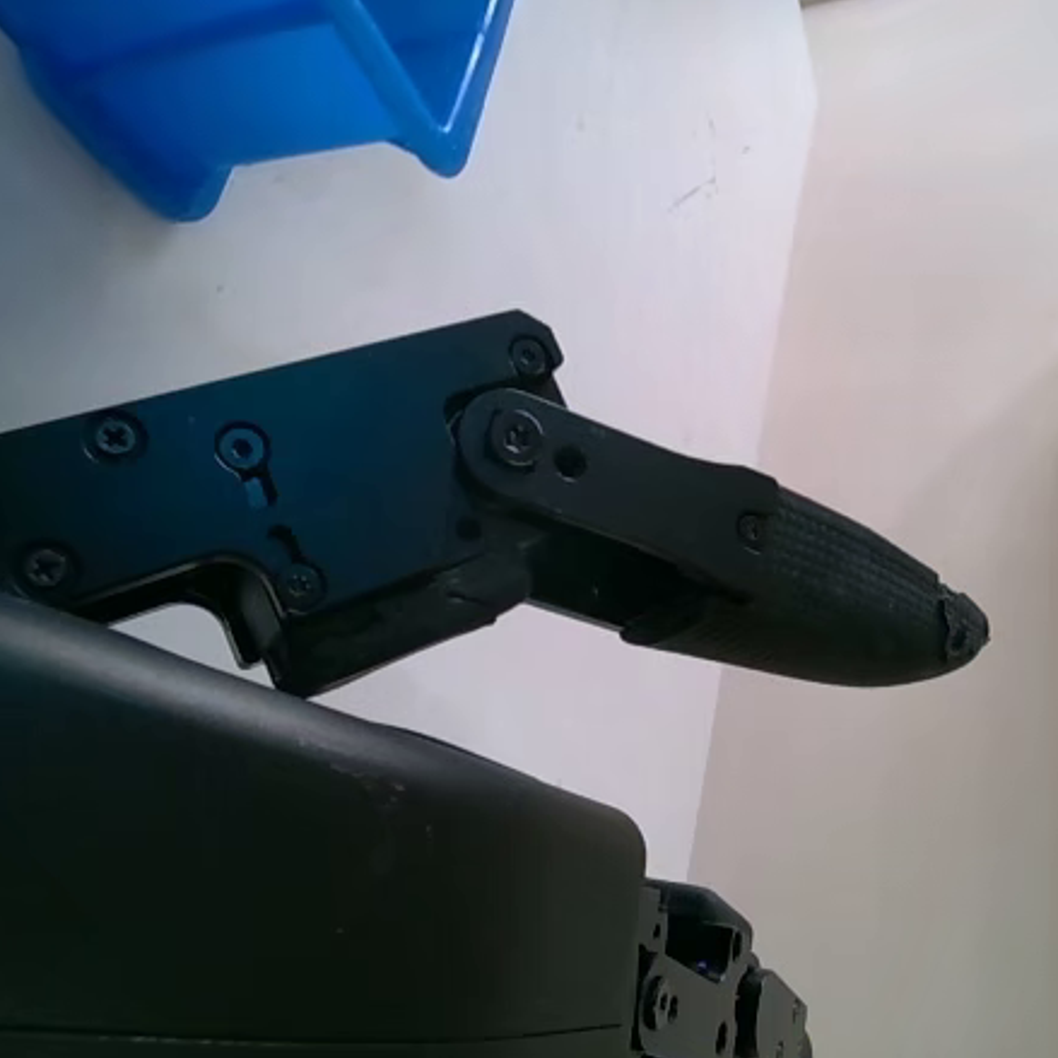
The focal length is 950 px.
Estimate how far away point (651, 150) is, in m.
0.436
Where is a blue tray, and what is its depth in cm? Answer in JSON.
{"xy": [247, 80], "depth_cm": 16.2}
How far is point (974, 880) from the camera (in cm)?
63.9
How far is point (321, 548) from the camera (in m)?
0.082
